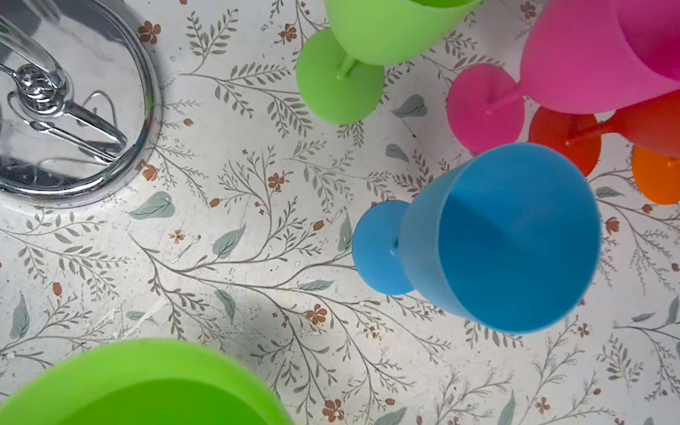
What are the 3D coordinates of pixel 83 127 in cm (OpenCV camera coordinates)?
(-18.3, -5.6, 29.2)

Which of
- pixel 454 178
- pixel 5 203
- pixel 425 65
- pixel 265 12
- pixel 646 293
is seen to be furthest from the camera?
pixel 646 293

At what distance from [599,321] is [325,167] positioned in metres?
0.292

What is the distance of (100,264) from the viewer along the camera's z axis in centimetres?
30.1

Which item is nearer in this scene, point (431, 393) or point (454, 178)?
point (454, 178)

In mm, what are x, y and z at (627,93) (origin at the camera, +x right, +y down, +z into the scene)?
(154, -59, 243)

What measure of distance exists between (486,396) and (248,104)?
0.311 m

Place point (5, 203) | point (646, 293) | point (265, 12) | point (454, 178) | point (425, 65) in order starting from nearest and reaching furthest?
point (454, 178) < point (5, 203) < point (265, 12) < point (425, 65) < point (646, 293)

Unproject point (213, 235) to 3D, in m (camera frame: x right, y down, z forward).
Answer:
(-0.101, 0.018, 0.323)

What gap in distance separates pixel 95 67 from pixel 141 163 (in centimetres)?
7.1

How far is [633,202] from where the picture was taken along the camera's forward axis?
0.421 m

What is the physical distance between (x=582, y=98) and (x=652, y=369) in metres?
0.296

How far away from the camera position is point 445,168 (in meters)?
0.376

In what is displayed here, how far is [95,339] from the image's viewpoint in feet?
0.968

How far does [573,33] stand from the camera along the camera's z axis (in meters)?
0.244

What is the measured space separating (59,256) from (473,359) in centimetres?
34.6

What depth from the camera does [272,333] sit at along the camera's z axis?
1.074 feet

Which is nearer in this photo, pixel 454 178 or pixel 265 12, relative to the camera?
pixel 454 178

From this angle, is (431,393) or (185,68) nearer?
(185,68)

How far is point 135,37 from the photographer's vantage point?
31.1cm

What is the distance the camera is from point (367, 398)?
0.342 meters

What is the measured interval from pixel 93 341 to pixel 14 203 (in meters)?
0.110

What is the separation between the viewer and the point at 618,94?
0.805 ft
